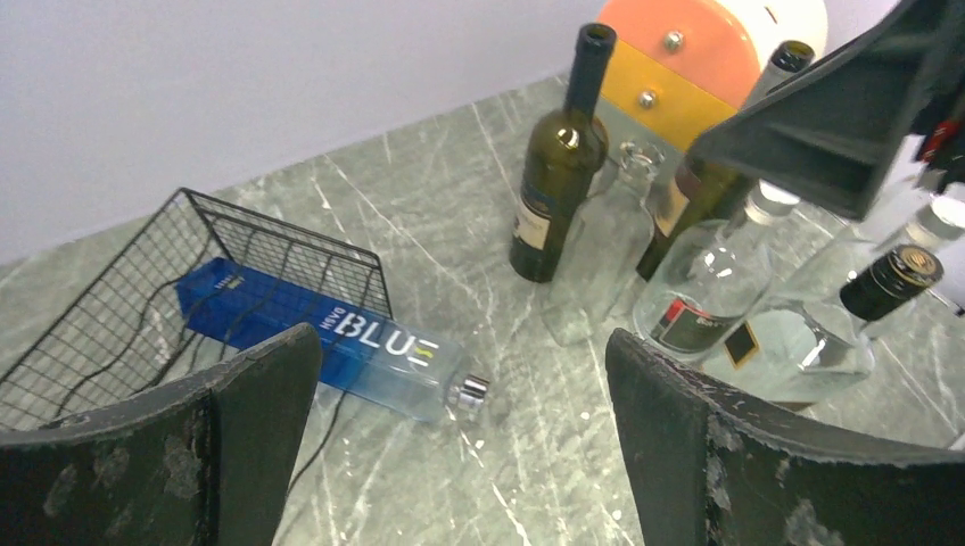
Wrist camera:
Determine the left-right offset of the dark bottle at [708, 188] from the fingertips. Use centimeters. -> right 21.8 centimeters
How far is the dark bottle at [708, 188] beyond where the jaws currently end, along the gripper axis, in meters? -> around 0.278 meters
